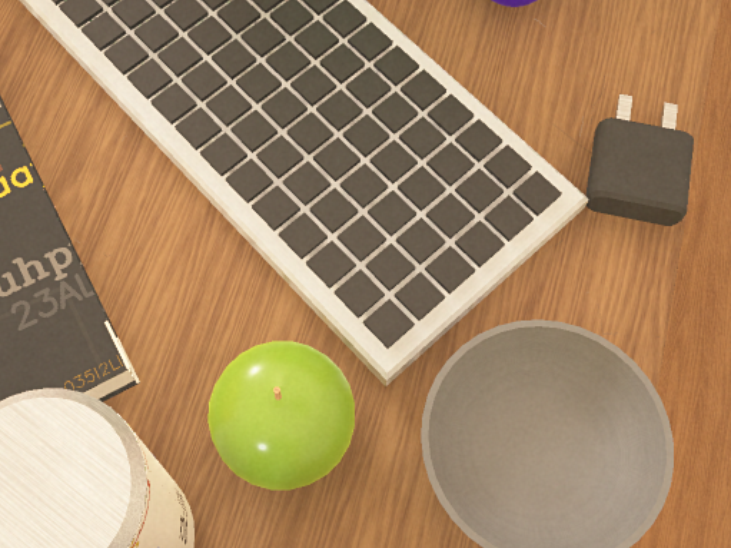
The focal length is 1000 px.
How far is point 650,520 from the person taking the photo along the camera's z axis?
40.4cm

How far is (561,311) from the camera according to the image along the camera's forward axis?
0.464 metres

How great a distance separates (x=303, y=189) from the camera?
46.5 cm

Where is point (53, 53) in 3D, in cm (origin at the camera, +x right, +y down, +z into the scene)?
(-16.1, -11.4, 51.0)

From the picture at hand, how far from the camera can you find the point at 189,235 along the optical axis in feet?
1.554

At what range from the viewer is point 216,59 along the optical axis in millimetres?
491

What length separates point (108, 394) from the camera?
1.455ft

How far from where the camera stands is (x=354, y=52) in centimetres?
49.8

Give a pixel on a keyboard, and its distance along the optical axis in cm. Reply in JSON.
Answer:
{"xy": [293, 106], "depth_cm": 48.2}

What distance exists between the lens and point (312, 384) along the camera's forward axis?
0.394 metres

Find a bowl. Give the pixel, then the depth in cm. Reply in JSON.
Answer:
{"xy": [547, 445], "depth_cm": 43.7}
